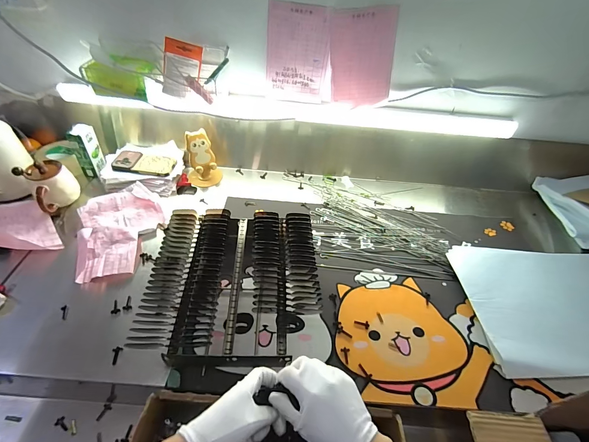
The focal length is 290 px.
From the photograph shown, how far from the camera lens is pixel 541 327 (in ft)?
1.868

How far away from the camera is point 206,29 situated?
0.668 metres

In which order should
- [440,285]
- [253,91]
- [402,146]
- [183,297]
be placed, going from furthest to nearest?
[402,146], [253,91], [440,285], [183,297]

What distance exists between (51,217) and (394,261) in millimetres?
837

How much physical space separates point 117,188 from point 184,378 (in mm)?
532

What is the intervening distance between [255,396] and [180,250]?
1.043 ft

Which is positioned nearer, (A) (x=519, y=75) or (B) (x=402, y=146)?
(A) (x=519, y=75)

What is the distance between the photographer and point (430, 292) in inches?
24.97

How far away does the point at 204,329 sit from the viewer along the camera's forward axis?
1.772 ft

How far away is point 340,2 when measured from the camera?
61.7 centimetres

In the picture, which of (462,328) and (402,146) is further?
(402,146)

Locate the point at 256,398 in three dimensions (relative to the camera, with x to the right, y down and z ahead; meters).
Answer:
(-0.045, 0.209, 0.345)

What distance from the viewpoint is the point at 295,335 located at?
55.1 centimetres

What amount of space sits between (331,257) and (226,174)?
42.5cm

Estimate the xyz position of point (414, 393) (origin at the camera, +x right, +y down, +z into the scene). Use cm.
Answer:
(20.3, 29.2, 49.6)

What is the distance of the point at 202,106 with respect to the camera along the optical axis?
710 millimetres

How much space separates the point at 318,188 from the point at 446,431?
0.682 metres

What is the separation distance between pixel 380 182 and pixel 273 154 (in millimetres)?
448

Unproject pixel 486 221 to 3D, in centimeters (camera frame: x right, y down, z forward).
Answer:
(51.5, 0.2, 78.7)

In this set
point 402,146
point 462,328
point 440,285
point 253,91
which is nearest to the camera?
point 462,328

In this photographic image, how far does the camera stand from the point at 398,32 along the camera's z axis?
64.1 centimetres

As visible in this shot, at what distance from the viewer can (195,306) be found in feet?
1.845

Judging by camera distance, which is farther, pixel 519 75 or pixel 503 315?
pixel 519 75
